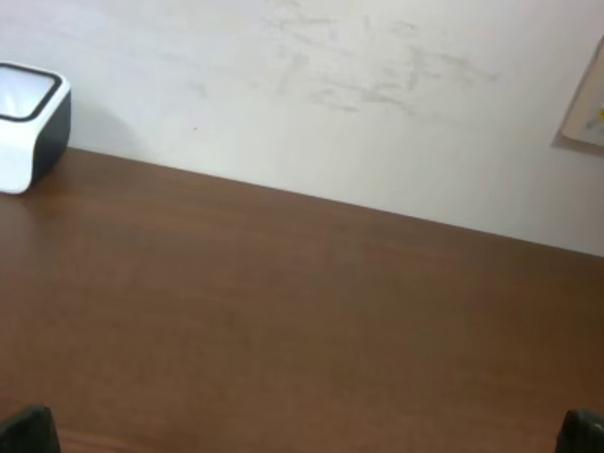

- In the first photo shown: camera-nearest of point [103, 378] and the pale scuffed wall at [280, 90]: Point [103, 378].
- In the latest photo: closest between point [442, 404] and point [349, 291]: Point [442, 404].
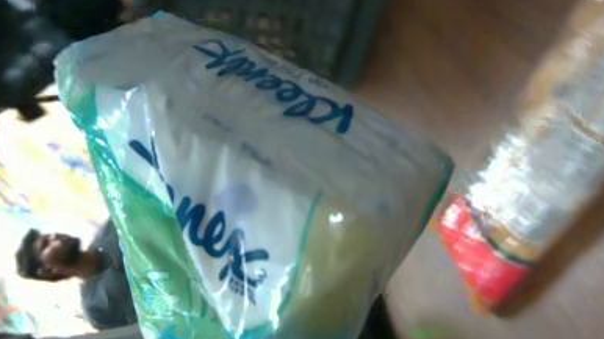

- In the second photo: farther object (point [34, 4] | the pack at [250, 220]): Point [34, 4].
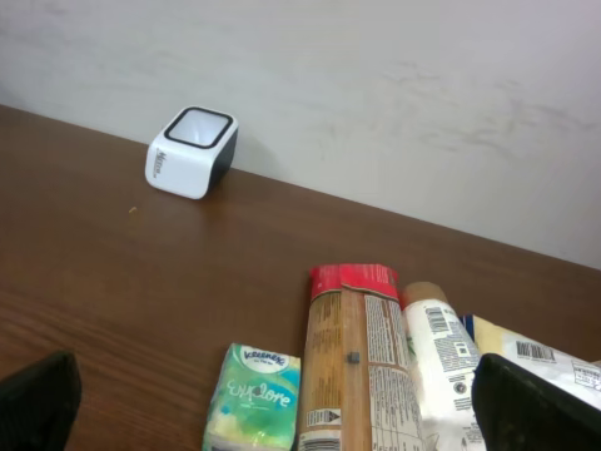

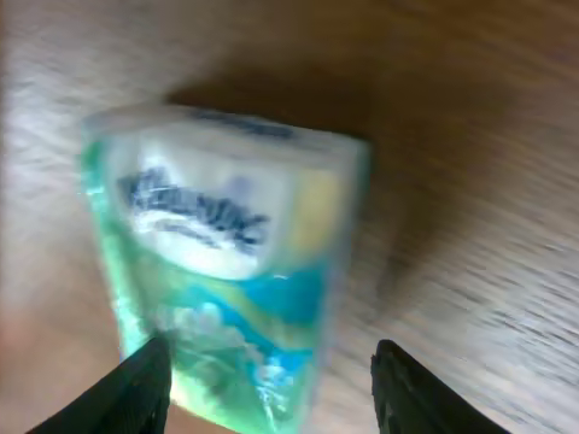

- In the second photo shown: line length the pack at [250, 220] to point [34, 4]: 37.7cm.
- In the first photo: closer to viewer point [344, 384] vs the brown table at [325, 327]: Point [344, 384].
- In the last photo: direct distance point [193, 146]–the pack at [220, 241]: 1.8cm.
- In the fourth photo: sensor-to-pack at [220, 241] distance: 7.4cm.
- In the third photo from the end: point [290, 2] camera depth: 61.9cm.
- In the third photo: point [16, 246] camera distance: 37.4cm.
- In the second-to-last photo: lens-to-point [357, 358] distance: 29.4cm.
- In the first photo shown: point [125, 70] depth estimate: 57.5cm.
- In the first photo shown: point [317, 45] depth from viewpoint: 56.6cm.
